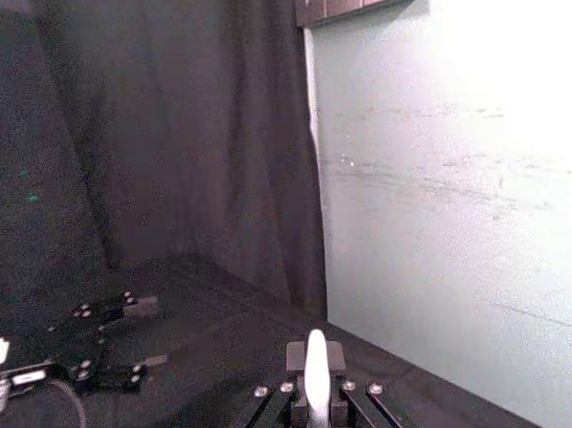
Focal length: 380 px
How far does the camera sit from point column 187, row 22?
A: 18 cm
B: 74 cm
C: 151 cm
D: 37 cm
B
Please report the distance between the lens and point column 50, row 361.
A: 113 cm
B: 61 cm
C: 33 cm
C
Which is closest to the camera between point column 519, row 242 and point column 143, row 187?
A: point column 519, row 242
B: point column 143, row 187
A
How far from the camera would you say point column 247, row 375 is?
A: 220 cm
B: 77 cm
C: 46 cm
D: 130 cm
C
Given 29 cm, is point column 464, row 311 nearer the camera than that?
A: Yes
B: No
B
